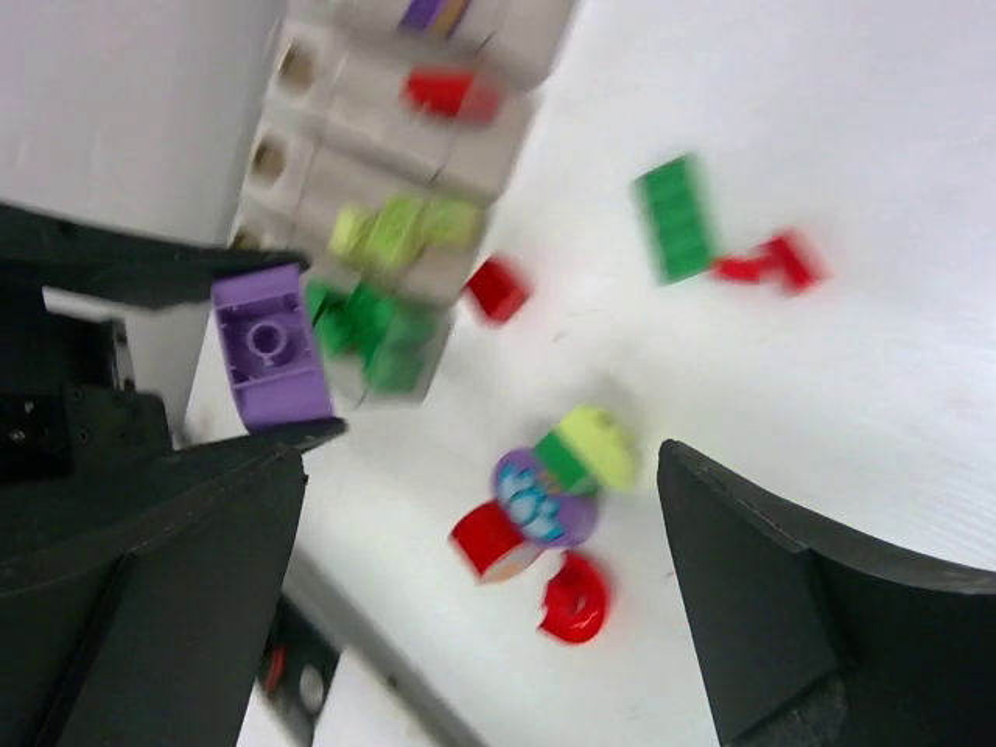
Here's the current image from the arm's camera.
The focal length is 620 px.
Query: Is the gripper more to the left than the purple brick at (265, 327) is? Yes or no?
Result: no
Query: If the gripper moves 5.4 inches in the direction it points, is it still short of the purple brick at (265, 327), or not? Yes or no?
Result: no
